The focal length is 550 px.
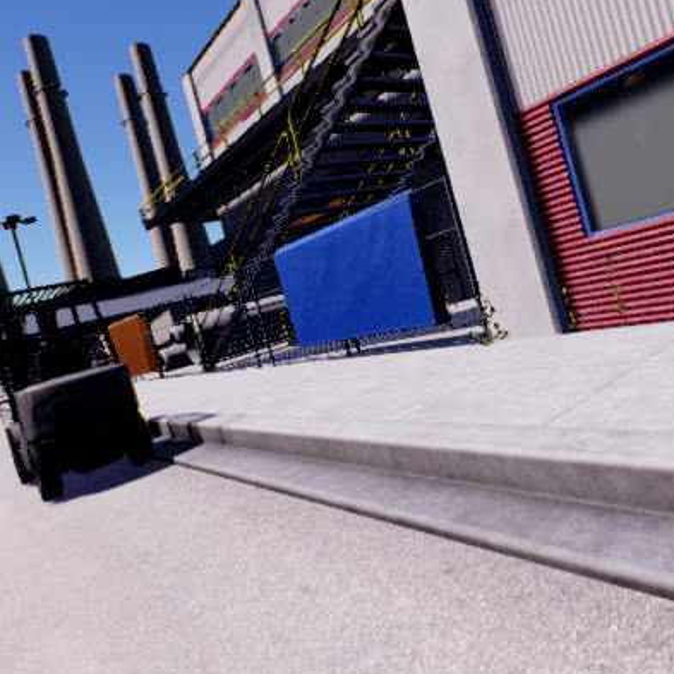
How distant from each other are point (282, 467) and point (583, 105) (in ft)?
15.2

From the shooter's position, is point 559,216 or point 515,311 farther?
point 515,311

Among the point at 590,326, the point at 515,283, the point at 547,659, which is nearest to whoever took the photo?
the point at 547,659

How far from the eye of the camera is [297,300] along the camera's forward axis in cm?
1029

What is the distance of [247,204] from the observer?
28.1 meters

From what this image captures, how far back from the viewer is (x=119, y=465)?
22.7ft

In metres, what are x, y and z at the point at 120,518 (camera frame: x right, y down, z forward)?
(-1.68, 1.40, 4.68)

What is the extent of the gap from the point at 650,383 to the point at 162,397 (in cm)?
965

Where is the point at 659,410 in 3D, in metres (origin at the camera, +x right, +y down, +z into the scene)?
(1.64, 0.37, 2.69)

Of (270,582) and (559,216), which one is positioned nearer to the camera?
(270,582)

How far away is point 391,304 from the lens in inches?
324

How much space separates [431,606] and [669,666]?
86cm

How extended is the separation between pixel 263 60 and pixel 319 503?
78.3 feet

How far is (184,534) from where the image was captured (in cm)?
387

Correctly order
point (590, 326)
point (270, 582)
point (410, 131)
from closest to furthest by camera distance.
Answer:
point (270, 582) → point (590, 326) → point (410, 131)

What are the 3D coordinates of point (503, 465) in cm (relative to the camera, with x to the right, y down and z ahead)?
(86, 64, 280)

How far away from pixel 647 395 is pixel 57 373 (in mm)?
6103

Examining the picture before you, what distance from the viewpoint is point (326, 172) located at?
2210 centimetres

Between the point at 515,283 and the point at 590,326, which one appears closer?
the point at 590,326

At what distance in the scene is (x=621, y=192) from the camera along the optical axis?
208 inches

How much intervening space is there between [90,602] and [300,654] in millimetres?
1621

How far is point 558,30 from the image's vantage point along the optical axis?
5.20 metres

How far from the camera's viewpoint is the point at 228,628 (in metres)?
2.53
